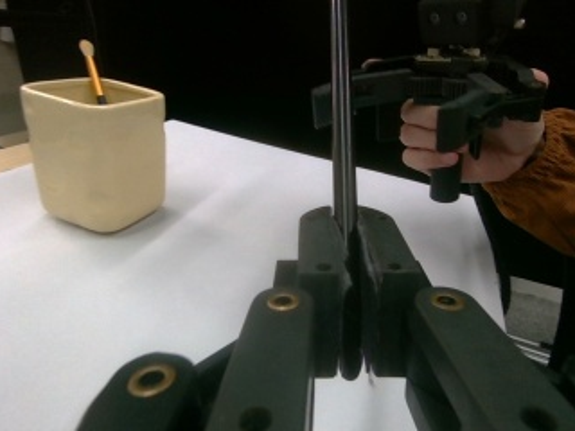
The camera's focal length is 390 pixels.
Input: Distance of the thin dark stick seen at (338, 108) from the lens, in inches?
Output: 6.1 inches
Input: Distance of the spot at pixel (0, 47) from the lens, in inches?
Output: 54.4 inches
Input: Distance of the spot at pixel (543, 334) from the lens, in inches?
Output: 52.2 inches
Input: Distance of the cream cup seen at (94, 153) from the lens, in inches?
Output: 11.4 inches
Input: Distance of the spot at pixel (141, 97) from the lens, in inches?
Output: 13.5 inches
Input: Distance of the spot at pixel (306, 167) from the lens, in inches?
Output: 21.3 inches
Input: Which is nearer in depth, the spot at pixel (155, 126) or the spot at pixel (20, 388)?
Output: the spot at pixel (20, 388)
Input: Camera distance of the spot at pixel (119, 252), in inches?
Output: 12.3 inches
